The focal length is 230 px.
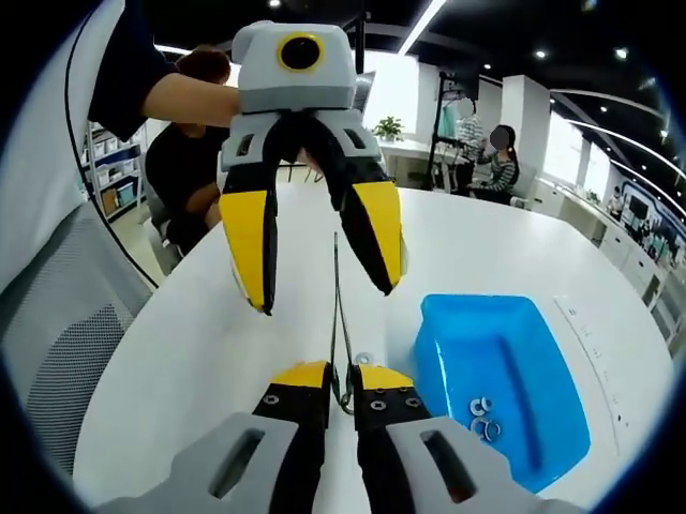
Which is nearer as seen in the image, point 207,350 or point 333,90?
point 333,90

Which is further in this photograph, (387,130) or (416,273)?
(387,130)

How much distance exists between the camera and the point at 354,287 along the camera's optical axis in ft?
0.828

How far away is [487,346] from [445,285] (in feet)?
0.325

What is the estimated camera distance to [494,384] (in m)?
0.143

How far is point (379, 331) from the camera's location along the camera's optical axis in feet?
0.664

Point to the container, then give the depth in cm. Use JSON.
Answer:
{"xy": [504, 353], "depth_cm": 16.8}

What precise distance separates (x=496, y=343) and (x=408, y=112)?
429.0 cm

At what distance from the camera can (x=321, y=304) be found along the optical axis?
0.229 meters

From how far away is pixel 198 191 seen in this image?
627mm

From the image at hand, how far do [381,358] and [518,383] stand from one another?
0.136 m

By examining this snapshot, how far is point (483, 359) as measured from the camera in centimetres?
16.7

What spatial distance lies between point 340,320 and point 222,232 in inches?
10.73

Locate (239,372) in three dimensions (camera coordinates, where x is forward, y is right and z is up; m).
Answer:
(0.156, -0.086, -0.091)

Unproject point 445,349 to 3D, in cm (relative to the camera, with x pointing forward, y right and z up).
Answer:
(18.0, 9.2, -8.0)

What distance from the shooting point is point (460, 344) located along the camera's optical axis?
18.2 centimetres

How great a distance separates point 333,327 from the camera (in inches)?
7.78

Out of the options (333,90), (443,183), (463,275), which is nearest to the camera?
(333,90)
